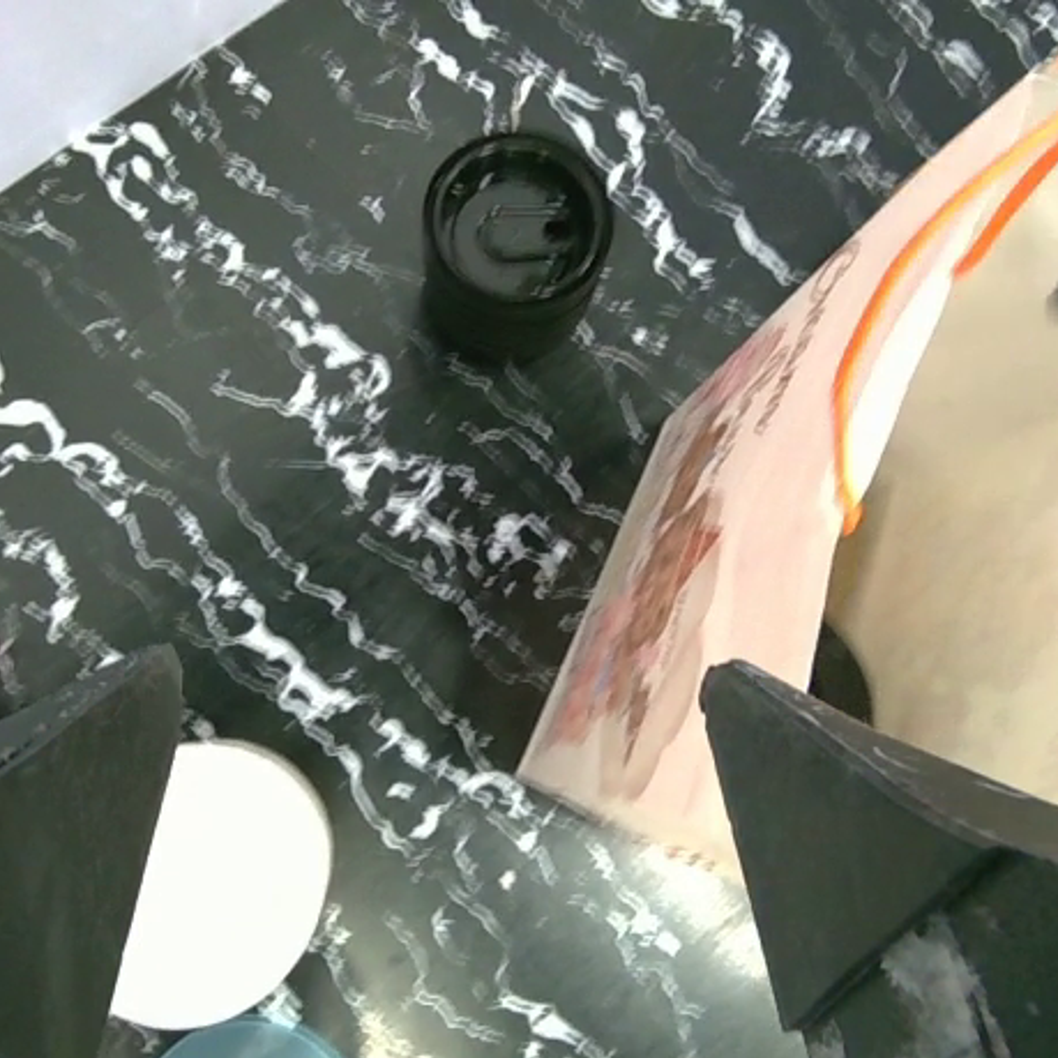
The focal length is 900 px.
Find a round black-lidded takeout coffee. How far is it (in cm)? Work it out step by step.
Location: (519, 224)
Opposite edges: (517, 132), (517, 358)
Apparent span = 358 − 132 = 226 px
Real span ≈ 10.7 cm
Distance = focal length × real span / apparent span = 900 × 10.7 / 226 = 42.6 cm
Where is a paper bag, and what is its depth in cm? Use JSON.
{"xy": [715, 575], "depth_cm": 25.8}
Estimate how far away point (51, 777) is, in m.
0.099
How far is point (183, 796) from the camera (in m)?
0.301
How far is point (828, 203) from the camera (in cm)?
52.9
